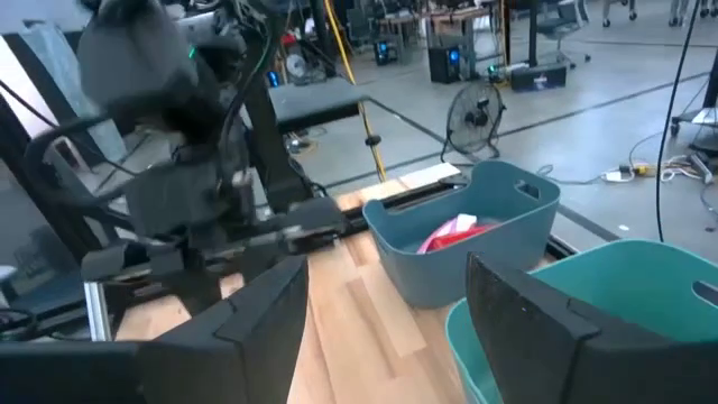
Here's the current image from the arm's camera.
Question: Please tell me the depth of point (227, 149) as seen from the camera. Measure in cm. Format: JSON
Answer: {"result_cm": 26.4}

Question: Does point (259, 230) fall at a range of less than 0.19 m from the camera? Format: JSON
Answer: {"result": false}

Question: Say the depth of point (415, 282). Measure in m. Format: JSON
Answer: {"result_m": 0.500}

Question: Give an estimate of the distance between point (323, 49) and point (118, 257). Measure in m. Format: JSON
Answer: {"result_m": 1.375}

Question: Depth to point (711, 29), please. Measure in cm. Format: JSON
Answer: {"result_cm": 447.0}

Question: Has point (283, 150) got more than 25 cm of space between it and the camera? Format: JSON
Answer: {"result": true}

